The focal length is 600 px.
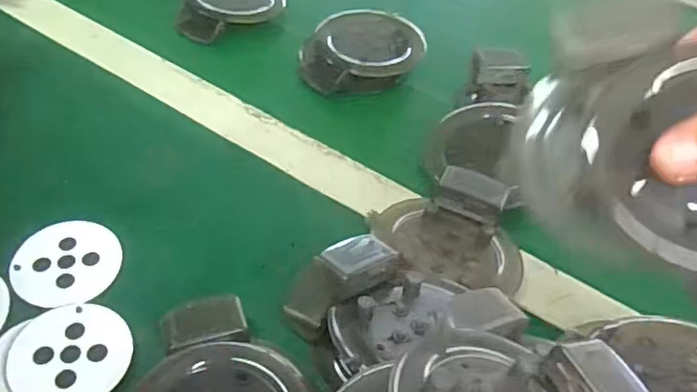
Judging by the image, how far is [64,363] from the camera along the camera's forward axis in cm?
29.1

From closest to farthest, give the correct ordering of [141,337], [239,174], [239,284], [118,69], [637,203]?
[637,203]
[141,337]
[239,284]
[239,174]
[118,69]

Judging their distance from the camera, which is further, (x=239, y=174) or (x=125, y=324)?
(x=239, y=174)

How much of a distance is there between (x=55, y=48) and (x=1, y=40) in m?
0.048

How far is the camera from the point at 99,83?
0.449 meters

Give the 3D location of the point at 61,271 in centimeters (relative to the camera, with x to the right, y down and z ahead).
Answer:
(-16.8, 4.4, 33.1)

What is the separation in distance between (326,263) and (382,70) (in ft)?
0.726

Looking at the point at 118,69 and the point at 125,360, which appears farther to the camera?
the point at 118,69

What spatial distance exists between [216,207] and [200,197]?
0.013 meters

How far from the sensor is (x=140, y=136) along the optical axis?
41.6 cm

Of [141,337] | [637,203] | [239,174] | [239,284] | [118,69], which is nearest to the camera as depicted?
[637,203]

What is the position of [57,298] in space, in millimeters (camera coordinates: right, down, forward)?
(-163, 57, 317)

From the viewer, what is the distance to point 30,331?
0.299 meters

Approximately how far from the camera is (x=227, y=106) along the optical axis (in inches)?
17.45

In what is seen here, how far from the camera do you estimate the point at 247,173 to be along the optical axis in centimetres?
39.9

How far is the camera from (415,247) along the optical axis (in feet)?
1.186

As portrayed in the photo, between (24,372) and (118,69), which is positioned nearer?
(24,372)

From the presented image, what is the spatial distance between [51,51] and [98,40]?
3.9cm

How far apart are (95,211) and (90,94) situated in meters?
0.118

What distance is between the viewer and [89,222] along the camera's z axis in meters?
0.360

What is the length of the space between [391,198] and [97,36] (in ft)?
0.952

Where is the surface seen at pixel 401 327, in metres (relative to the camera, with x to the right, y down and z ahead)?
(0.026, 0.067, 0.304)

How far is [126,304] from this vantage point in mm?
323
